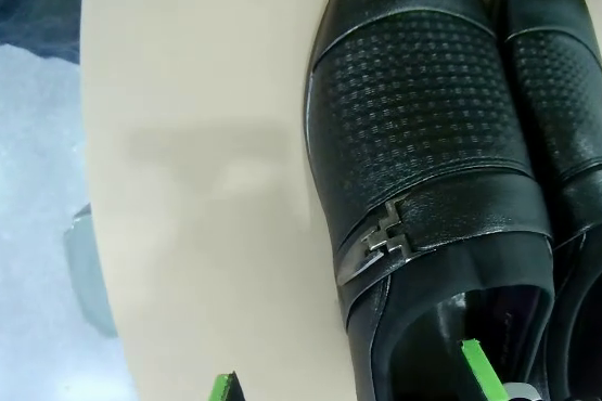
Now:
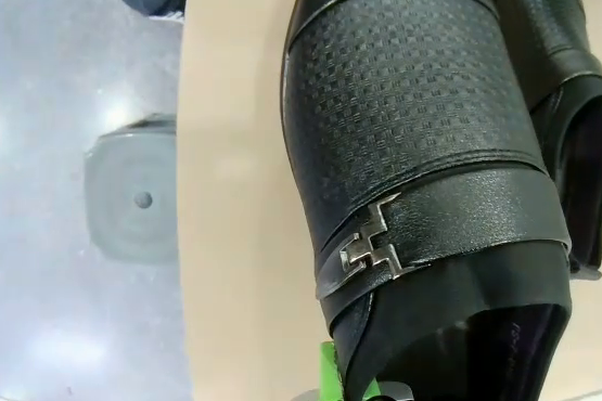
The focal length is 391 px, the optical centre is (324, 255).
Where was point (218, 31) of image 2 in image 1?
[126, 183]
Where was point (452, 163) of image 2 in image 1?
moved
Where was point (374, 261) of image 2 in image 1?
moved
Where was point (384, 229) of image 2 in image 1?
moved
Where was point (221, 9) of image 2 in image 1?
[123, 152]
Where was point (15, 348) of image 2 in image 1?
out of view
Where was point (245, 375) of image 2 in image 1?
out of view
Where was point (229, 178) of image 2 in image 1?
[179, 349]
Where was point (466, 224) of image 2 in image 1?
moved
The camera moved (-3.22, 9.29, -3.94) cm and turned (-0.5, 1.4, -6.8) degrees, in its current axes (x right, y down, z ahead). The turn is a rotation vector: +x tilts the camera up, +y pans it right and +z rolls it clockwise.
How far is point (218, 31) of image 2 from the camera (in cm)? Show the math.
In image 1: (126, 183)
Lens distortion: too large to triangulate
Depth ≈ 21.7 cm
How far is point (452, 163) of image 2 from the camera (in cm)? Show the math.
In image 1: it moved, so can't triangulate
Depth ≈ 9.8 cm
